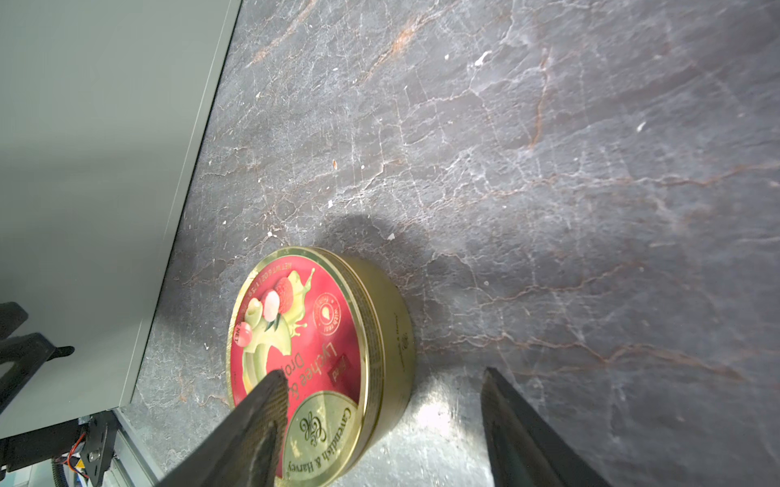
Query: Based on this wrist cam shot, is the gold tin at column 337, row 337 left of where the TCP is now? (yes/no)
Result: yes
Query: How far forward along the gripper's axis does the gold tin sit relative to the gripper's fingertips? Round it.
Result: 2 centimetres
